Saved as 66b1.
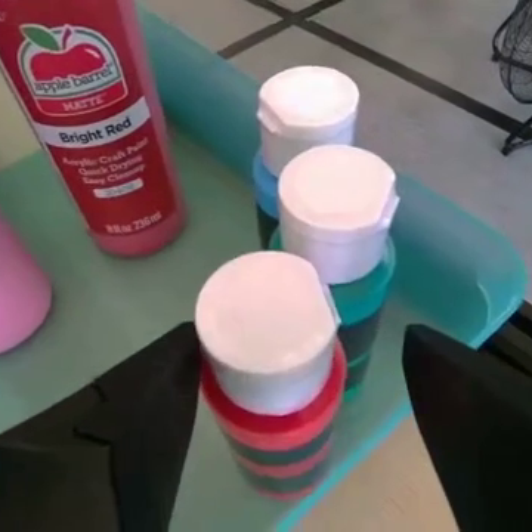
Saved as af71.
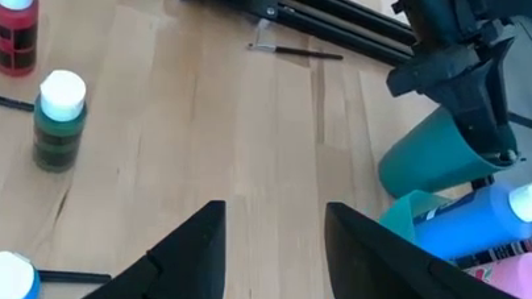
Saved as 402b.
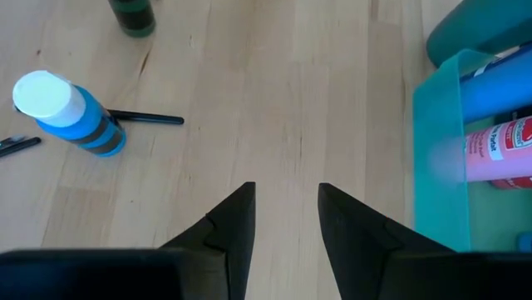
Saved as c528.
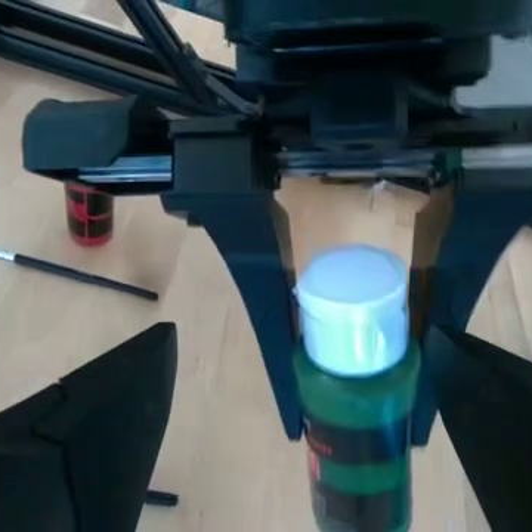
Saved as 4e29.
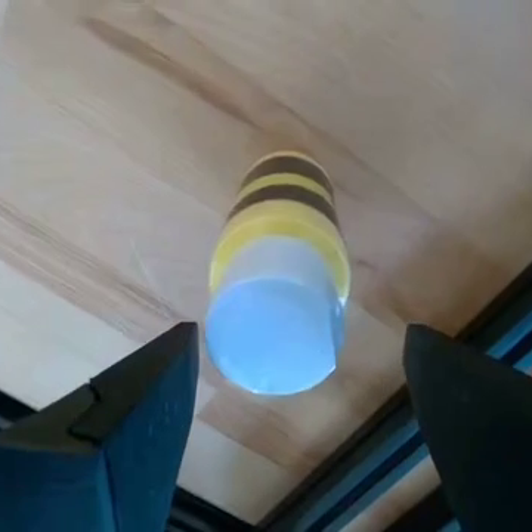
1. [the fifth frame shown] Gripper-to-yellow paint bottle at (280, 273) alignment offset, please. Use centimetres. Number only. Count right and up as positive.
-0.7, +2.2
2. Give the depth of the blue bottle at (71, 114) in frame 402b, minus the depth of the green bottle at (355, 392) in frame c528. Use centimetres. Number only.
3.9
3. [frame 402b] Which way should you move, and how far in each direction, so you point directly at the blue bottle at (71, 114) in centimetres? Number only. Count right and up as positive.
-12.2, +2.0
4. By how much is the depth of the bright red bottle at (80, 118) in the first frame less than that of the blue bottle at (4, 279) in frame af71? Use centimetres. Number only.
4.9
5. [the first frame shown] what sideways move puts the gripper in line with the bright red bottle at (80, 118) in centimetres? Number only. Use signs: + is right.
-7.2
